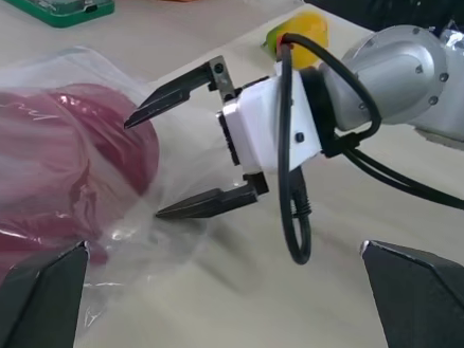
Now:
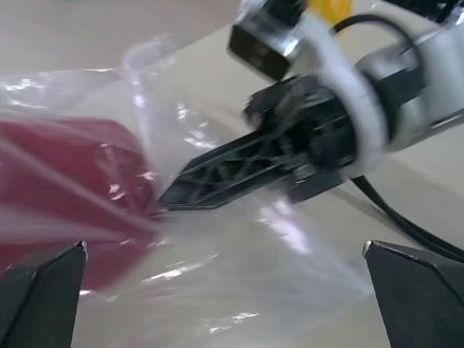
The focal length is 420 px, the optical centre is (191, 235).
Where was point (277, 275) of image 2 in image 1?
[253, 283]
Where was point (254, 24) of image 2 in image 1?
moved
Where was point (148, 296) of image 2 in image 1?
[133, 301]
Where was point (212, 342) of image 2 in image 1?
[192, 343]
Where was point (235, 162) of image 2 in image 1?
moved
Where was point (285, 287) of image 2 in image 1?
[261, 293]
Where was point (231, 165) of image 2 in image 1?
moved
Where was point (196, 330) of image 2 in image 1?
[177, 332]
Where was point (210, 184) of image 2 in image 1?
moved
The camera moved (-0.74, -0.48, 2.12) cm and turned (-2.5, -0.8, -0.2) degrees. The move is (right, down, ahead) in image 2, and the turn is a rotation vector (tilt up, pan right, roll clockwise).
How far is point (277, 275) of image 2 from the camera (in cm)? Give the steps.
Same point in image 1: (253, 283)
Lens distortion: small
Without the rotation = (253, 283) rotated by (2.5, 0.8, 0.2) degrees = (259, 265)
Parallax in x = 259 - 277 = -18 px
Pixels from centre = 259 - 191 = 68 px
Depth = (focal length * move right - pixels from centre * move ahead) / parallax = (420 * (-0.74) - 68 * 2.12) / (-18) = (-310.8 - 144.16) / (-18) = -454.96 / (-18) = 25.3 cm
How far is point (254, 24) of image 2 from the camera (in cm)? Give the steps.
Same point in image 1: it moved, so can't triangulate
Depth: about 21.6 cm
